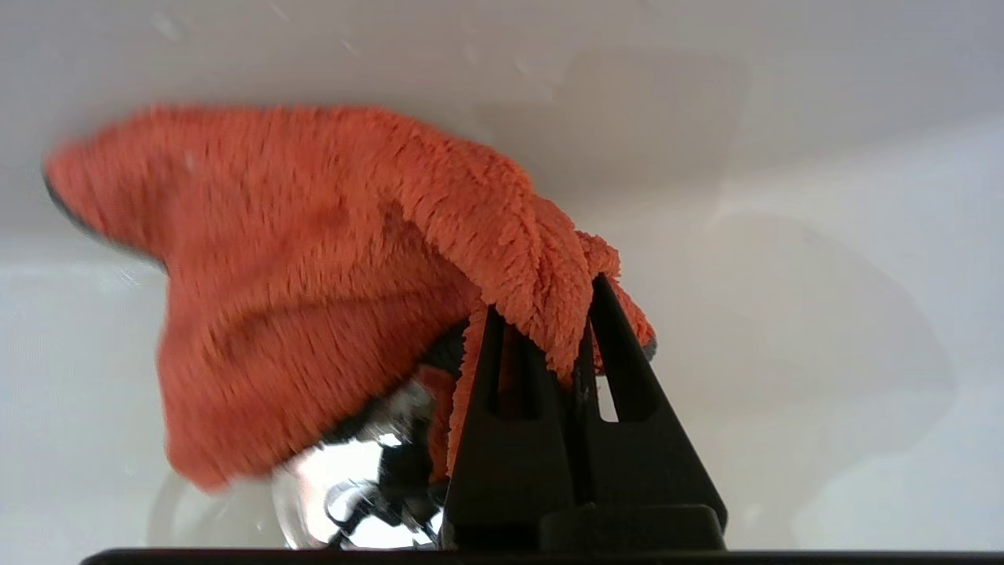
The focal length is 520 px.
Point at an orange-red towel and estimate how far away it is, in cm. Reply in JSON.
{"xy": [277, 206], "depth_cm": 14.2}
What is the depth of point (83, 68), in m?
0.127
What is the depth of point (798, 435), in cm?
18.3
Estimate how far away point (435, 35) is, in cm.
13.5
